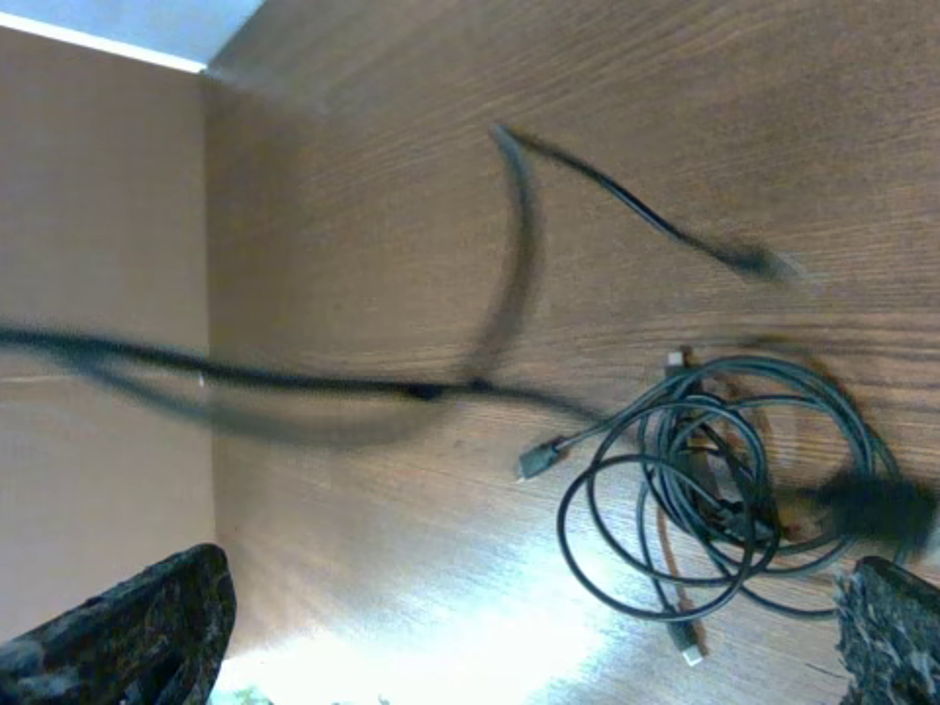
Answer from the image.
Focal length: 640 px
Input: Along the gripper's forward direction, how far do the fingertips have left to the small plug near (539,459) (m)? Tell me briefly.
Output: The axial distance from the jaws to the small plug near (539,459) is 0.252 meters.
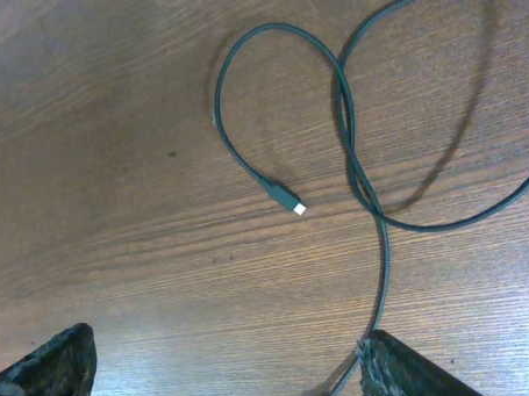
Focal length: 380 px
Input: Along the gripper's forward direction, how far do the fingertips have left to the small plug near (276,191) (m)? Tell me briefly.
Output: The axial distance from the jaws to the small plug near (276,191) is 0.196 meters.
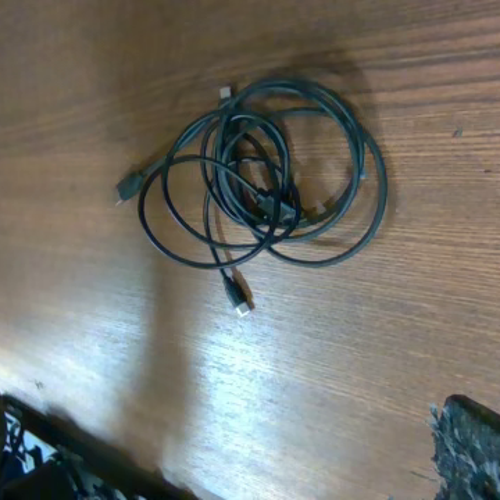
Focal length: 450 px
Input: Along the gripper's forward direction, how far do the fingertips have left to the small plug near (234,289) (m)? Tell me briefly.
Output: The axial distance from the jaws to the small plug near (234,289) is 0.204 meters.
